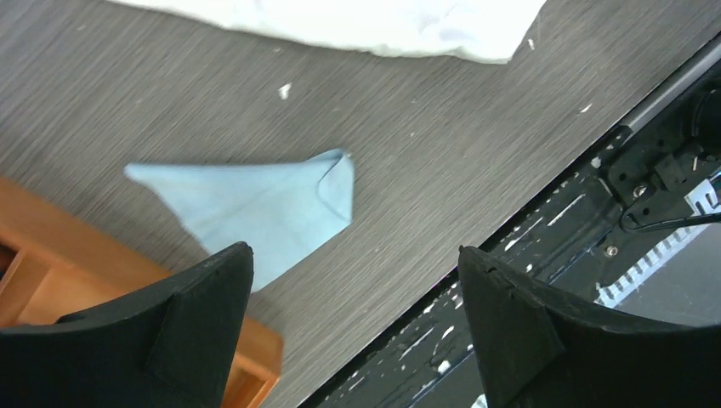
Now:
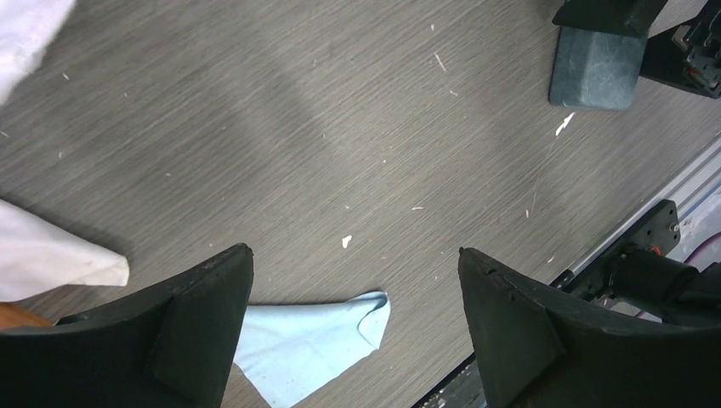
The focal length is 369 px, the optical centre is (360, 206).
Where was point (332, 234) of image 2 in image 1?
[266, 82]
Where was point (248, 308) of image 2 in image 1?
[188, 167]
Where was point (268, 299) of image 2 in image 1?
[211, 160]
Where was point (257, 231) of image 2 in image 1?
[182, 84]
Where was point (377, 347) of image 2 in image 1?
[350, 220]
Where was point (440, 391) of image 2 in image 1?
[452, 286]
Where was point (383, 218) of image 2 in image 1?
[325, 60]
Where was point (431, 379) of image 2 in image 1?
[436, 268]
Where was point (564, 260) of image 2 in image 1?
[611, 109]
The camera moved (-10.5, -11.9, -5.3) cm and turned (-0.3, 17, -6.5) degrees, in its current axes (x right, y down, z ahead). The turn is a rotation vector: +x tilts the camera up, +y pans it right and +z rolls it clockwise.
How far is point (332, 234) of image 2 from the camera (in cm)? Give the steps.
In image 1: (266, 82)
Lens distortion: small
With the camera's turn undone = (266, 82) rotated by (0.3, -17, 6.5) degrees = (154, 46)
Disparity in y = 46 - 234 = -188 px
Pixels from centre = 46 - 206 = -160 px
Depth = (focal length * move down - pixels from centre * move ahead) / disparity = (369 * (-11.9) - (-160) * (-5.3)) / (-188) = (-4391.1 - 848) / (-188) = -5239.1 / (-188) = 27.9 cm
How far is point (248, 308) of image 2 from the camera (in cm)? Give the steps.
In image 1: (188, 167)
Lens distortion: small
With the camera's turn undone = (188, 167) rotated by (0.3, -17, 6.5) degrees = (35, 126)
Disparity in x = 35 - 248 = -213 px
Pixels from centre = 35 - 360 = -325 px
Depth = (focal length * move right - pixels from centre * move ahead) / disparity = (369 * (-10.5) - (-325) * (-5.3)) / (-213) = (-3874.5 - 1722.5) / (-213) = -5597 / (-213) = 26.3 cm
